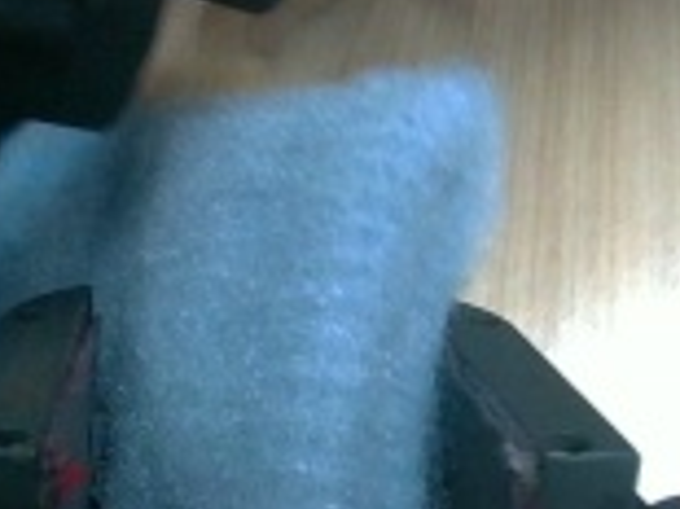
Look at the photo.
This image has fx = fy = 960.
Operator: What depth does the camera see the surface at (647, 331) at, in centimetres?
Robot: It's 12.4 cm away.
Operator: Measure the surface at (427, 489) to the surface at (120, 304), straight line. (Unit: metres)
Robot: Close to 0.032 m.
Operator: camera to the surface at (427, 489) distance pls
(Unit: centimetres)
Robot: Estimated at 8.4 cm.
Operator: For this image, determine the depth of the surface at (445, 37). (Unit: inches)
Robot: Looks like 6.0 in.
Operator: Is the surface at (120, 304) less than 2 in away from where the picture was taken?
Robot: no
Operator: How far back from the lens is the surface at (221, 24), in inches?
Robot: About 6.0 in from the camera.
